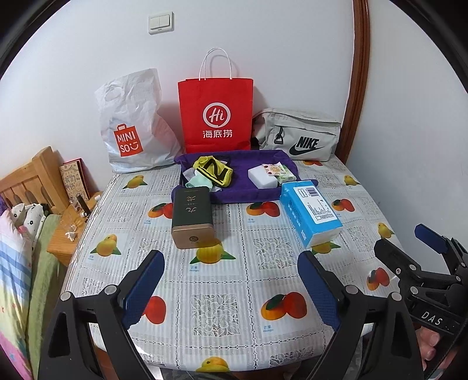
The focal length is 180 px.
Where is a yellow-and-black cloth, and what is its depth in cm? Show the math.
Location: (213, 171)
Endpoints: (198, 159), (230, 182)
Apparent span = √((230 − 198)² + (182 − 159)²) = 39 px
Real span ≈ 10.8 cm
Distance from the camera = focal length × real span ÷ apparent span = 180 × 10.8 ÷ 39 = 49.8 cm
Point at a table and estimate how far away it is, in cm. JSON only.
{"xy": [222, 292], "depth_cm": 28.7}
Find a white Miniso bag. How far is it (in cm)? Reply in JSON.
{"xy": [131, 125], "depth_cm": 41.2}
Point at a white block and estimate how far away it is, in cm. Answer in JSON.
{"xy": [261, 176], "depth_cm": 47.4}
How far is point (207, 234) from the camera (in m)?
0.329
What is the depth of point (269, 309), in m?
0.264
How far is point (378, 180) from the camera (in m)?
0.556
